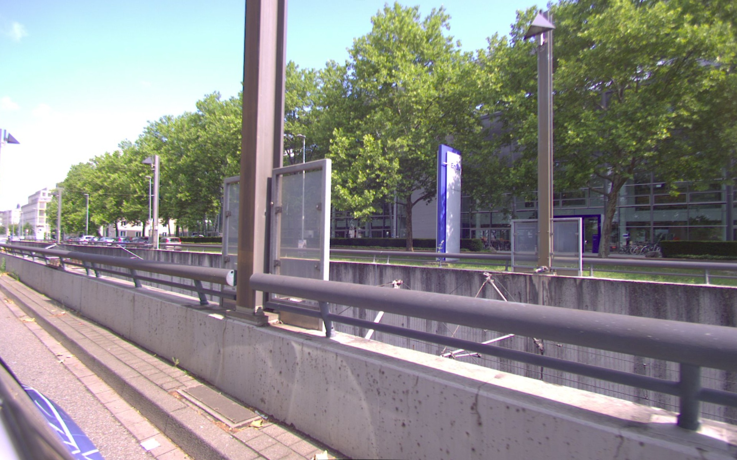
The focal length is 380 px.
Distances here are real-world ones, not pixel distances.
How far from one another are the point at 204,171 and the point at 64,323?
4256 cm

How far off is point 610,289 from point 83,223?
8715cm

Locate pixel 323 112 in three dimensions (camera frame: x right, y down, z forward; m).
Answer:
(-0.27, -0.76, 2.58)

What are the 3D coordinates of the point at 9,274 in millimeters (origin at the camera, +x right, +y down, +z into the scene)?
(-11556, 1462, 12507)

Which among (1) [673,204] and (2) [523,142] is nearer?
(2) [523,142]

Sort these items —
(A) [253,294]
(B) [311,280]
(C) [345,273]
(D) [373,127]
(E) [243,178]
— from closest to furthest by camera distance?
1. (D) [373,127]
2. (C) [345,273]
3. (B) [311,280]
4. (A) [253,294]
5. (E) [243,178]

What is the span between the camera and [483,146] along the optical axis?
2338 centimetres

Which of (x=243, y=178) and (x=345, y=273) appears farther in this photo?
(x=243, y=178)

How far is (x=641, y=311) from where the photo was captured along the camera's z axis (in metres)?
7.69

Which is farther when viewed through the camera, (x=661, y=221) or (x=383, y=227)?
(x=661, y=221)

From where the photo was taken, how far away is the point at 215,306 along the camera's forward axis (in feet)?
62.9

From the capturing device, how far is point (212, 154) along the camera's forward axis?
143ft

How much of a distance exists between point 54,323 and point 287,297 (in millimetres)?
9709

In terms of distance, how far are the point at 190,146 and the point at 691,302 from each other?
159ft

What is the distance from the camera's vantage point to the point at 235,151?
118 feet

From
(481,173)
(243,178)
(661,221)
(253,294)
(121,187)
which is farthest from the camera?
(121,187)

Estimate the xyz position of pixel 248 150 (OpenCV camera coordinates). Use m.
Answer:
(-9.86, -6.55, 33.03)

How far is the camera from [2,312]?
7.46 metres

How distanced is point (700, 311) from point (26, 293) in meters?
14.4

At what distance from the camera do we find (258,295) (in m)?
16.6

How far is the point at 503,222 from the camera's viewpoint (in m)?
51.6

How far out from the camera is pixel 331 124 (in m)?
2.53

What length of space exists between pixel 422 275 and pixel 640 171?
15955 mm
